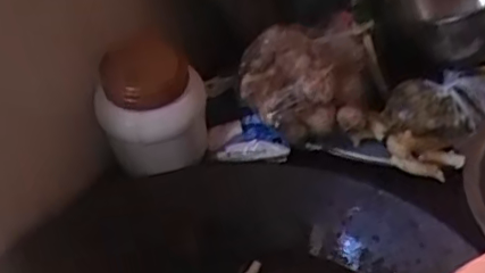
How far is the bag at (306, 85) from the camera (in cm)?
84.5
